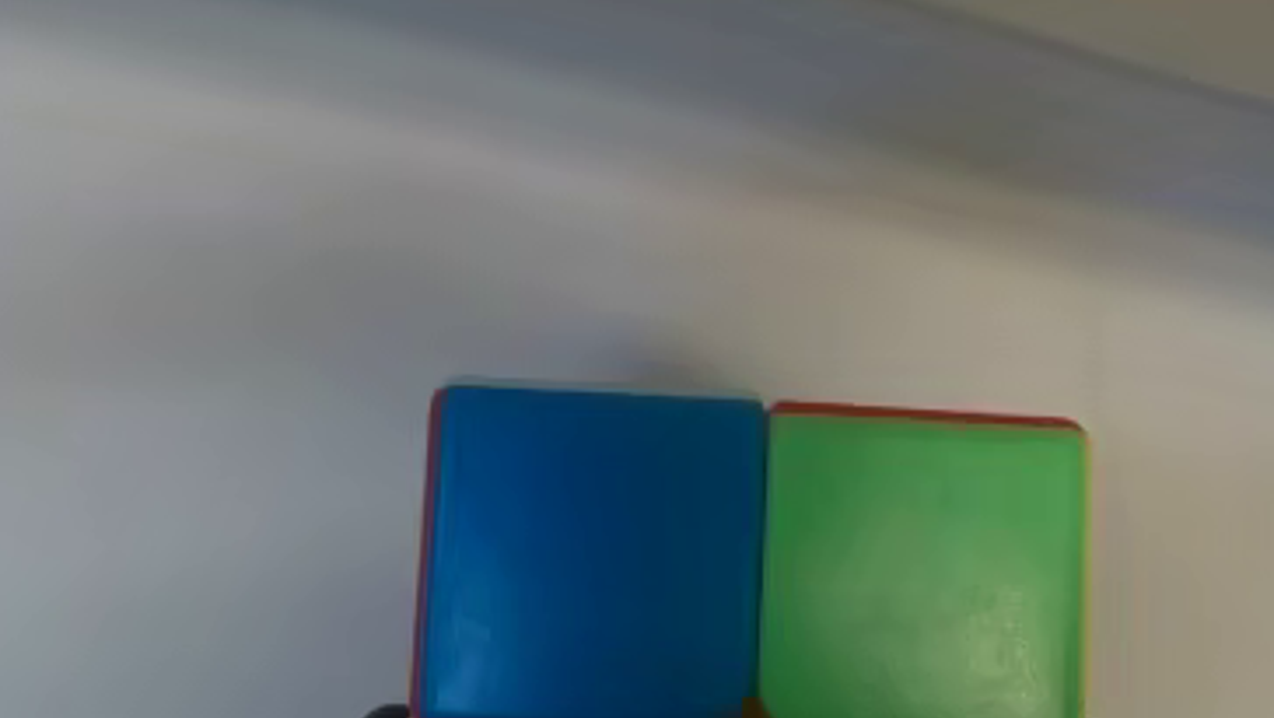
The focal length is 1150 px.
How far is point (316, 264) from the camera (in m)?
0.197
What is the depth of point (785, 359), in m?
0.218
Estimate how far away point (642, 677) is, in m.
0.087
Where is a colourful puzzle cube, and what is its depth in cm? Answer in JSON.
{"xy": [925, 502], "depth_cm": 9.1}
